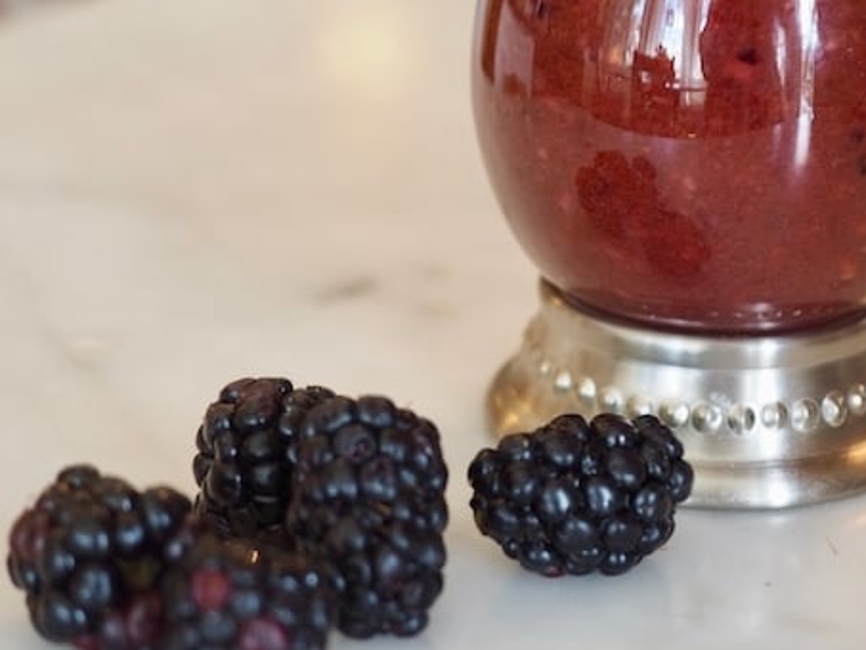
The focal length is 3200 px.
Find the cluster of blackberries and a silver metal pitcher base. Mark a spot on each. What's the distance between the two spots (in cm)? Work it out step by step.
Cluster of blackberries: pixel (324, 532), depth ≈ 35.7 cm
Silver metal pitcher base: pixel (733, 398), depth ≈ 40.0 cm
Offset across the image ≈ 5.0 cm
Depth offset = 40.0 - 35.7 = 4.3 cm
Distance = √(offset across the image² + depth offset²) = √(5.0² + 4.3²) = 6.6 cm
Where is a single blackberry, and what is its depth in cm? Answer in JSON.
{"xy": [371, 511], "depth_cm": 35.8}
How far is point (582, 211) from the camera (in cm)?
39.8
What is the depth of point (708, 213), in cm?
39.1
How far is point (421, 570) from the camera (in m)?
0.36
